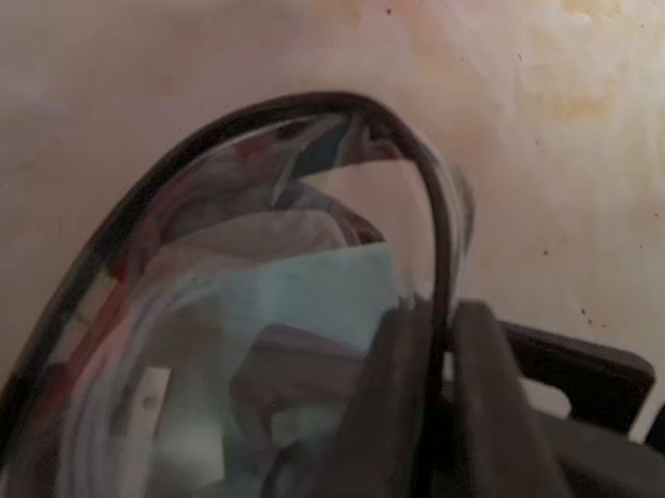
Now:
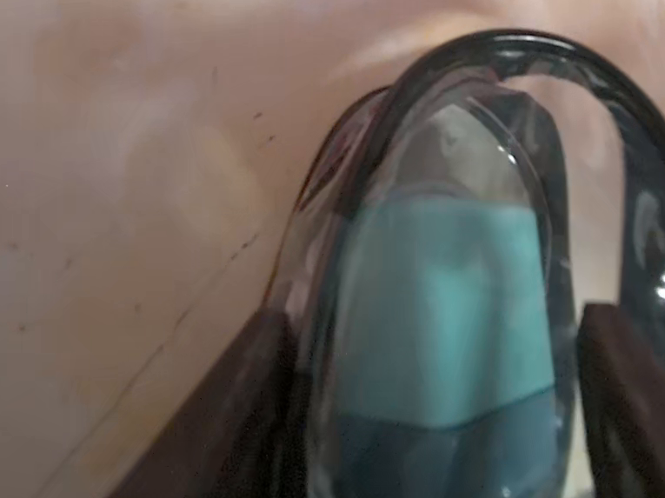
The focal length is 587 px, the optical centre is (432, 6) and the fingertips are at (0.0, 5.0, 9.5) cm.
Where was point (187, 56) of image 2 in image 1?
[32, 213]
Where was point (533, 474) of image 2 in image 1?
out of view
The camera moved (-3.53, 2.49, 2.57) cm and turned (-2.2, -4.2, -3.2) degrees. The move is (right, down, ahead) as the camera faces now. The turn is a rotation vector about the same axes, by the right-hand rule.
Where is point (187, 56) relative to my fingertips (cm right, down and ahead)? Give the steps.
In image 1: (32, 213)
Lens distortion: small, but non-square pixels can throw off triangulation
Estimated depth ≈ 11.8 cm
Right of the camera = (x - centre x) × depth / focal length = (187 - 432) × 11.8 / 587 = -4.9 cm
Down from the camera = (y - centre y) × depth / focal length = (56 - 6) × 11.8 / 587 = 1.0 cm
From the fingertips = (right, down, depth) - fingertips = (-4.9, 1.0, 11.8) - (0.0, 5.0, 9.5) = (-4.9, -4.0, 2.3) cm
Would closing now pinch that exact spot? no
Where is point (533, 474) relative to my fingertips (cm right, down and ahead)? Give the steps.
In image 1: out of view, so can't triangulate
Estimated depth ≈ 8.5 cm
Right of the camera ≈ 1.5 cm
Down from the camera ≈ 6.3 cm
From the fingertips = (right, down, depth) - fingertips = (1.5, 6.3, 8.5) - (0.0, 5.0, 9.5) = (1.5, 1.3, -1.0) cm
Would closing now pinch that exact spot? yes
